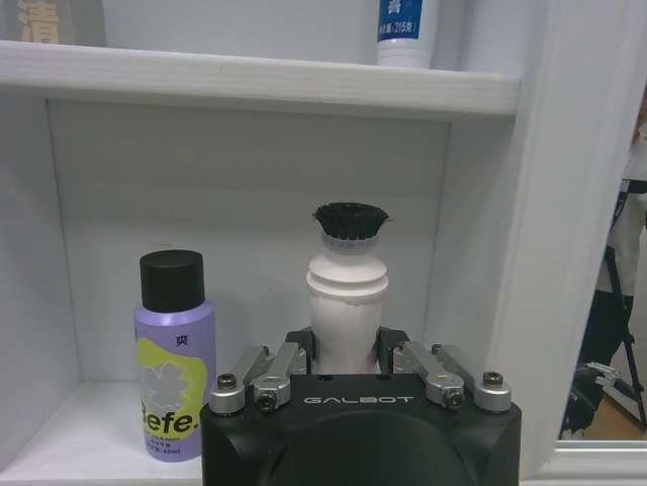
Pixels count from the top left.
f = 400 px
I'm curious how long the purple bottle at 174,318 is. I make the purple bottle at 174,318 about 125 mm.
